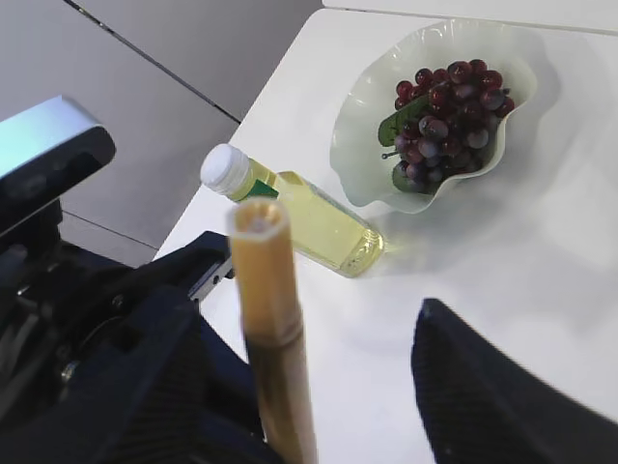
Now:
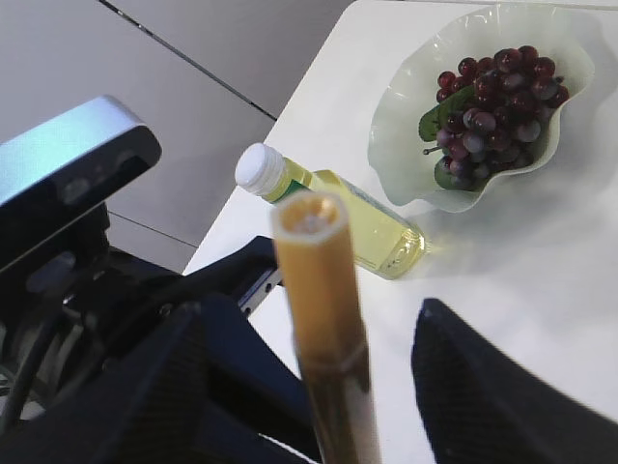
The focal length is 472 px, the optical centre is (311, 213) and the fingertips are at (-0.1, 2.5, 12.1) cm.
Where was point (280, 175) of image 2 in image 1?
[245, 175]
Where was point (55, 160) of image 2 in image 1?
[17, 158]
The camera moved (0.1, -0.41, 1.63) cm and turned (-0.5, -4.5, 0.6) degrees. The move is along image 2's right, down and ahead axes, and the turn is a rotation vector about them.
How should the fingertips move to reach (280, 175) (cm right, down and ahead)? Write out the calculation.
Match in image 1: (245, 175)
Lens distortion: small
With the camera's turn undone = (245, 175) rotated by (0.5, 4.5, -0.6) degrees = (282, 172)
Shift in y = 172 - 175 = -3 px, too small to triangulate
Depth by eye: about 37.9 cm
Right of the camera = (x - centre x) * depth / focal length = (280 - 311) * 37.9 / 472 = -2.5 cm
Down from the camera = (y - centre y) * depth / focal length = (175 - 213) * 37.9 / 472 = -3.1 cm
Offset = (right, down, depth) - fingertips = (-2.5, -3.1, 37.9) - (-0.1, 2.5, 12.1) = (-2.4, -5.6, 25.8) cm
Between the fingers? no
